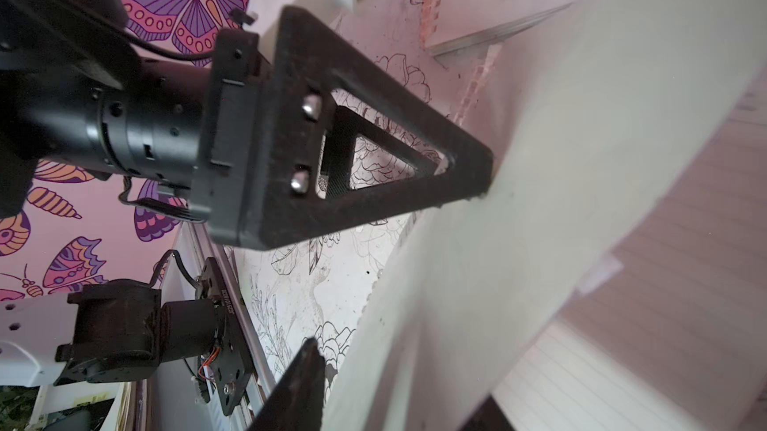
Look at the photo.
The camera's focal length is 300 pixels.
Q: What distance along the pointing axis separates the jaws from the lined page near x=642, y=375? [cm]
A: About 1.3 centimetres
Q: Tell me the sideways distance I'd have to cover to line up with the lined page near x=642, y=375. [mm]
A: Right: 106 millimetres
